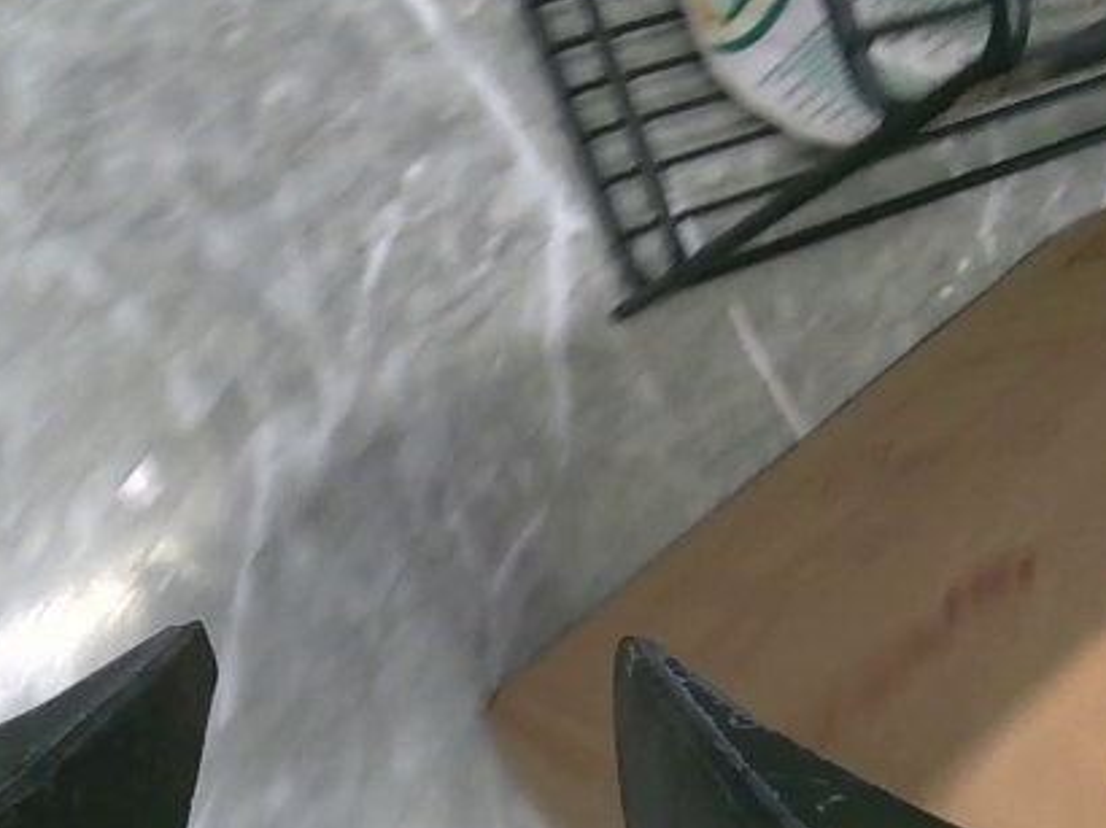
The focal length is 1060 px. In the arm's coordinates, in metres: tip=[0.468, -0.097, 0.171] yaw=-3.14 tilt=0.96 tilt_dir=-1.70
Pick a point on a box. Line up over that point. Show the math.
Box: at (996, 567)
Where the gripper would land: (333, 629)
Gap right in the picture ≈ 0.098 m
Gap up in the picture ≈ 0.015 m
Picture right, in the arm's axes = (cos(yaw), sin(yaw)) = (cos(-3.14), sin(-3.14)) = (-1.000, -0.002)
Picture up, in the arm's axes = (-sin(yaw), cos(yaw)) = (0.002, -1.000)
Move = gap right × picture right + gap up × picture up = 0.098 × (-1.000, -0.002) + 0.015 × (0.002, -1.000) = (-0.098, -0.015) m
New position = tip + move = (0.468, -0.097) + (-0.098, -0.015) = (0.370, -0.112) m
Length of the move = √((-0.098)² + (-0.015)²) = 0.099 m
Lined up before the move (within 0.02 m)? 0.099 ≥ 0.02, so no
